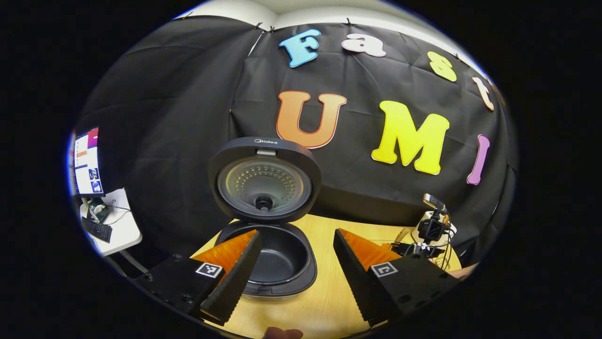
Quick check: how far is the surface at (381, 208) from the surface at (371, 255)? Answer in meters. ~0.581 meters
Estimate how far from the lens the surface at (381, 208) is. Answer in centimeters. ~56.6 centimeters
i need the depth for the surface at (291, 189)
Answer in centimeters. ~29.0 centimeters
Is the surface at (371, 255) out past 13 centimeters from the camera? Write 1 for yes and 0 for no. 0
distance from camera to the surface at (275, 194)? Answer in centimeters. ~29.7 centimeters
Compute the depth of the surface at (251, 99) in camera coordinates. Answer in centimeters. ~63.7 centimeters
